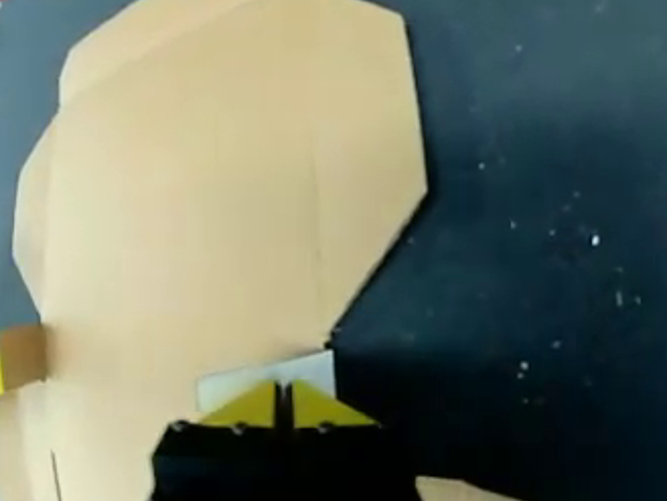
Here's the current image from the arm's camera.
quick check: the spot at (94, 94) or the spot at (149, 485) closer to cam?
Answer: spot at (149, 485)
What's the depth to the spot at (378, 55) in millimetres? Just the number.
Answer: 128
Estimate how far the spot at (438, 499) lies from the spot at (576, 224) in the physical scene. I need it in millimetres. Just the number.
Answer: 87
